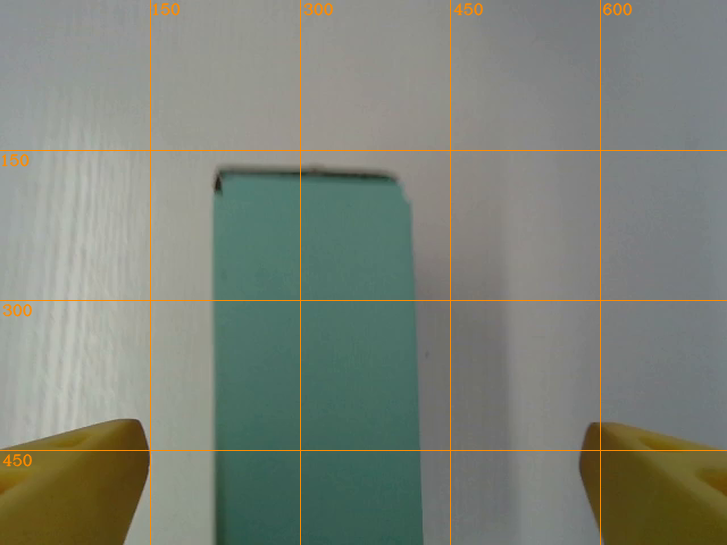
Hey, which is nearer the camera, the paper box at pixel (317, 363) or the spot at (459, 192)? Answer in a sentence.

Of the two, the paper box at pixel (317, 363) and the spot at (459, 192), the one nearest the camera is the paper box at pixel (317, 363).

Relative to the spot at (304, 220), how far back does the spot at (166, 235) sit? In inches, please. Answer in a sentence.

Relative to the camera, the spot at (166, 235) is deeper than the spot at (304, 220) by 3.8 inches.

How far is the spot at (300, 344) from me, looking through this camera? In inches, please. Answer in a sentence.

The spot at (300, 344) sits 3.4 inches from the camera.

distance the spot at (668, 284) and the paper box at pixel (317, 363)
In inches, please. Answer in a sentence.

The actual distance between the spot at (668, 284) and the paper box at pixel (317, 363) is close to 8.0 inches.

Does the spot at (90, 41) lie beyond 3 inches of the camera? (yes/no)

Yes

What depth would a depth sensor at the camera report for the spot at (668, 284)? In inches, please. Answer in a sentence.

Relative to the camera, the spot at (668, 284) sits at a depth of 8.5 inches.

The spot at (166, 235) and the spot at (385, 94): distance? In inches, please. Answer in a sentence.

From the spot at (166, 235) to the spot at (385, 94) it is 4.6 inches.

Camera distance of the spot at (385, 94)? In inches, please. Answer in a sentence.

The photo places the spot at (385, 94) at a depth of 8.1 inches.

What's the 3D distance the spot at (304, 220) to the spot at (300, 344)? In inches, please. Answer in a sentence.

The 3D distance between the spot at (304, 220) and the spot at (300, 344) comes to 1.0 inches.

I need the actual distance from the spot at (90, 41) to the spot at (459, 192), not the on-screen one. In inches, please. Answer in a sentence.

From the spot at (90, 41) to the spot at (459, 192) it is 6.9 inches.

